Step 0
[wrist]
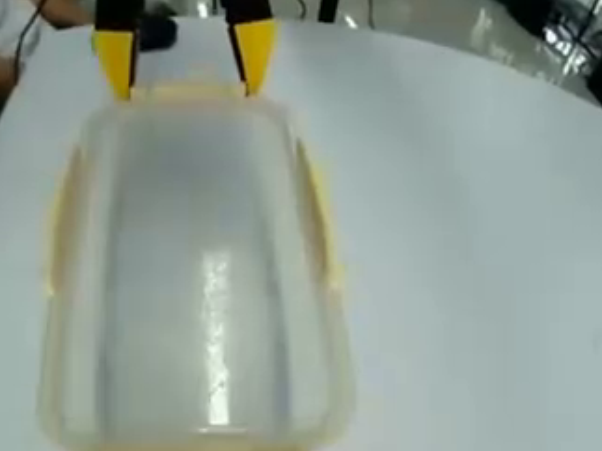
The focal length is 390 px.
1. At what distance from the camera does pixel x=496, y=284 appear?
30.9 centimetres.
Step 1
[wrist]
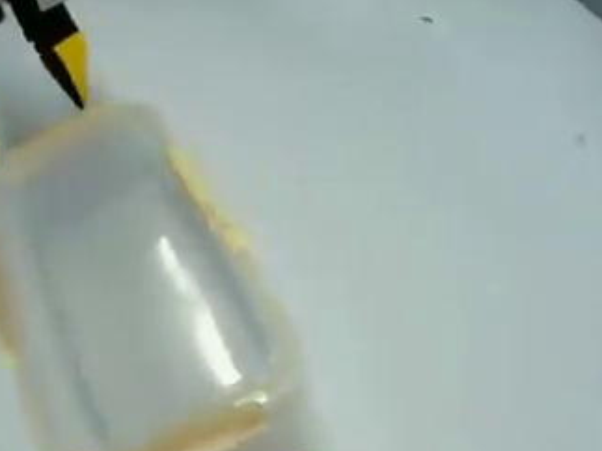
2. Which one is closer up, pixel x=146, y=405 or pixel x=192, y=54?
Pixel x=146, y=405.
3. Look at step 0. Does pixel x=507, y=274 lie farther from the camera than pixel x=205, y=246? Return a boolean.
True
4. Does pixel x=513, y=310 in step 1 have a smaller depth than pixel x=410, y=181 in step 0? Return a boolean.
True
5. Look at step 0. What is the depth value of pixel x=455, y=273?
30.3 centimetres.
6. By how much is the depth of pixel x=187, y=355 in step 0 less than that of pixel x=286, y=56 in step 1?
17.2 centimetres.
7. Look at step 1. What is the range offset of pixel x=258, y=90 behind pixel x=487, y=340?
9.2 centimetres.
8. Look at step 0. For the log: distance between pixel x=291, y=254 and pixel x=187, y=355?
7.9 centimetres.
